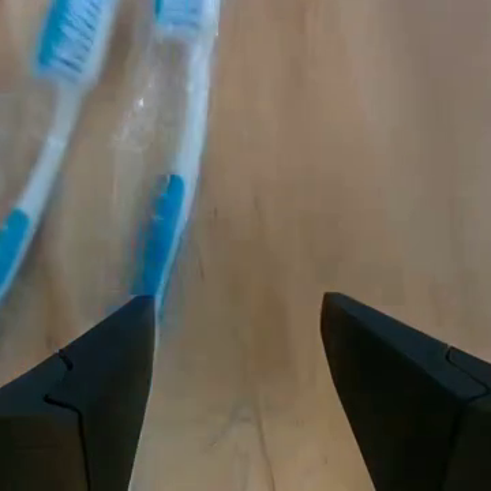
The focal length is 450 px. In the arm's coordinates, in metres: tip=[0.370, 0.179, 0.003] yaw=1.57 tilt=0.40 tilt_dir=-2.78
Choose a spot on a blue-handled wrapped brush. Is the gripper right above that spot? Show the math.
Blue-handled wrapped brush: at (167, 205)
Spot straight below the gripper: (250, 312)
Gap right in the picture ≈ -0.021 m
Gap up in the picture ≈ 0.028 m
Picture right, in the arm's axes = (cos(yaw), sin(yaw)) = (cos(1.57), sin(1.57)) = (0.001, 1.000)
Picture up, in the arm's axes = (-sin(yaw), cos(yaw)) = (-1.000, 0.001)
Move = gap right × picture right + gap up × picture up = -0.021 × (0.001, 1.000) + 0.028 × (-1.000, 0.001) = (-0.028, -0.021) m
Goal = tip + move = (0.370, 0.179) + (-0.028, -0.021) = (0.342, 0.158) m
Distance to move = √((-0.028)² + (-0.021)²) = 0.035 m
Lined up (within 0.02 m)? 0.035 ≥ 0.02, so no
